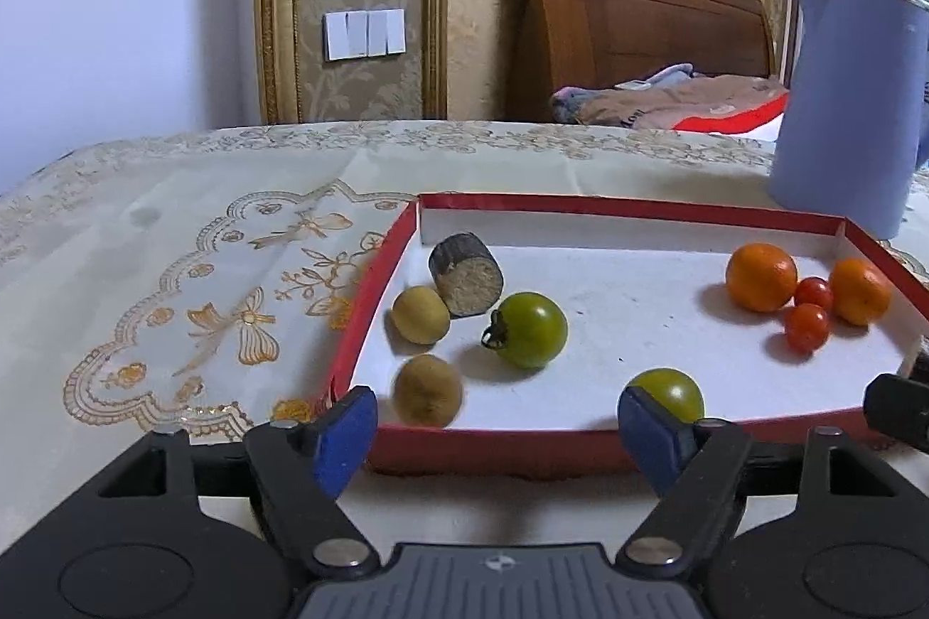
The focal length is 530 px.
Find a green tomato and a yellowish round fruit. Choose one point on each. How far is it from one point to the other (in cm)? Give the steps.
Green tomato: pixel (525, 332), depth ≈ 22.7 cm
Yellowish round fruit: pixel (419, 313), depth ≈ 24.1 cm
Difference in the image plane ≈ 4.8 cm
Depth difference = 24.1 − 22.7 = 1.4 cm
Straight-line distance = √(difference in the image plane² + depth difference²) = √(4.8² + 1.4²) = 5.0 cm
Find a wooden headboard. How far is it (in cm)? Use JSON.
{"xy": [608, 18], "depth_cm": 134.1}
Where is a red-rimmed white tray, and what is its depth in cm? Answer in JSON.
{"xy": [632, 271], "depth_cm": 32.2}
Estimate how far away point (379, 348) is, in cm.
23.7
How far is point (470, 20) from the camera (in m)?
1.138
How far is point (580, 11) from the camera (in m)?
1.251
